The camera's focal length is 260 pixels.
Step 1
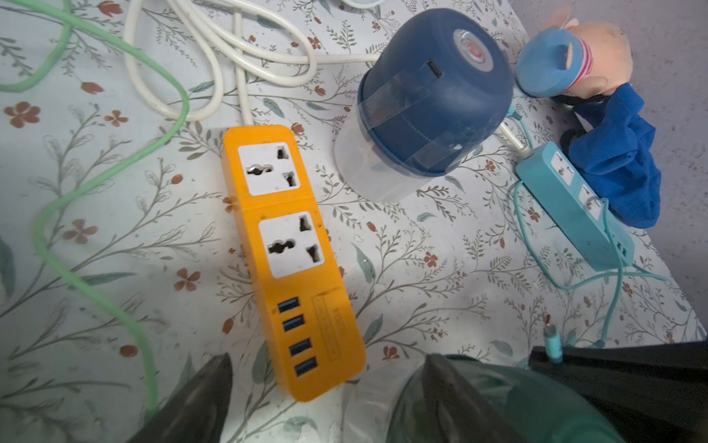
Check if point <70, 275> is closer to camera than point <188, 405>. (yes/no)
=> no
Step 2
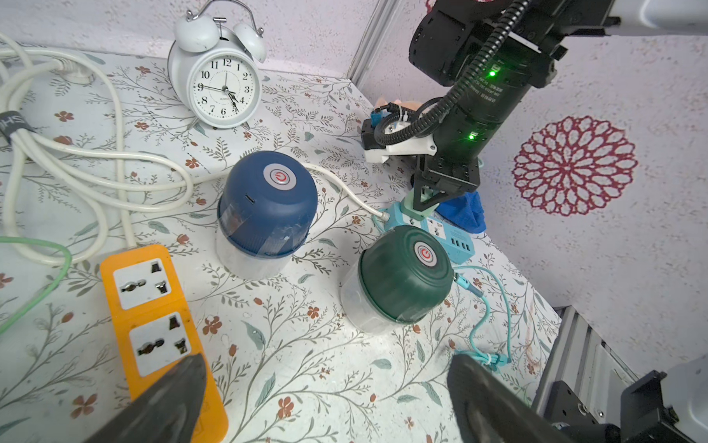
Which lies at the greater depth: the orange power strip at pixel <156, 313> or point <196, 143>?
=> point <196, 143>
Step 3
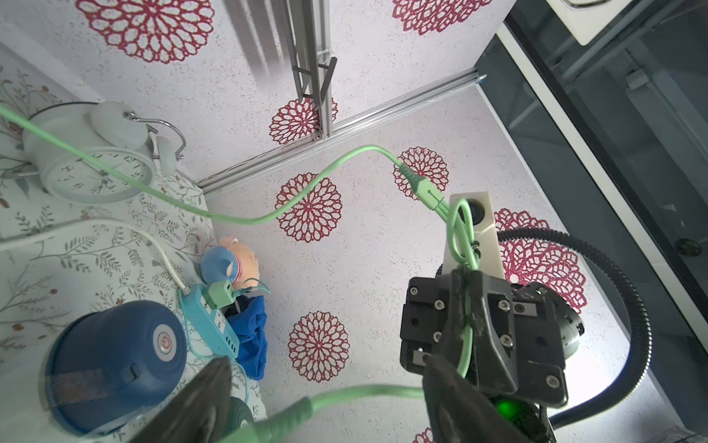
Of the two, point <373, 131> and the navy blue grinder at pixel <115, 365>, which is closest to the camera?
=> the navy blue grinder at pixel <115, 365>
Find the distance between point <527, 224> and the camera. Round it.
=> around 83 centimeters
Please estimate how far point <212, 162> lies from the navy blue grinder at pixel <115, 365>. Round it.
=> around 62 centimeters
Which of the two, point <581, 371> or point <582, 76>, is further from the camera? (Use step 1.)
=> point <582, 76>
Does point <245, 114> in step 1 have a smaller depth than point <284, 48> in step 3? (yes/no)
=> yes
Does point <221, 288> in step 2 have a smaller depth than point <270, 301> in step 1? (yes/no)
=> no
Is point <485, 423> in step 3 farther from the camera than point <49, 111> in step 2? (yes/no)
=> no
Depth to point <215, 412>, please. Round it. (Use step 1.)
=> around 8 centimeters
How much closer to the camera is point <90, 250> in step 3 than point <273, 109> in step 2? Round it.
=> 18 centimeters
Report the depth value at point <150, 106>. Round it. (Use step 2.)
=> around 34 centimeters
